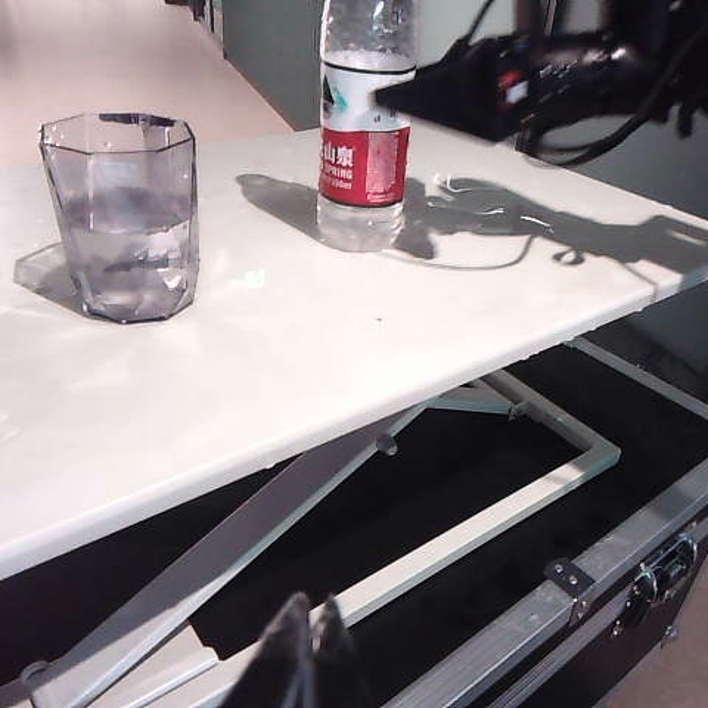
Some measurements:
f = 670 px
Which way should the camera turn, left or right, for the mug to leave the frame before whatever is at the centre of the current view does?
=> Right.
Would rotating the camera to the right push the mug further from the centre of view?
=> Yes.
